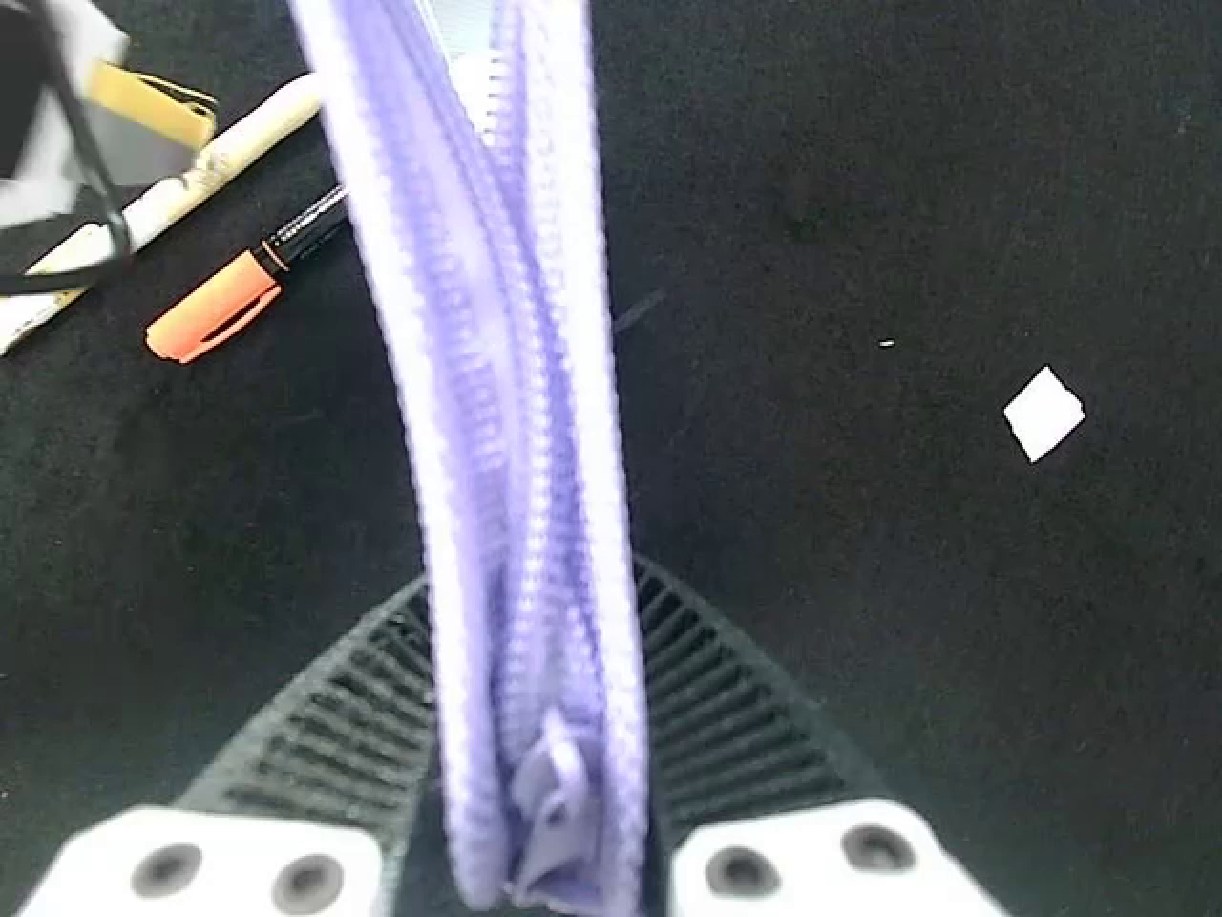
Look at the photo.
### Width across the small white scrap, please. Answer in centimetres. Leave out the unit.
2.4

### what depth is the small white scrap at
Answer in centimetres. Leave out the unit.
27.5

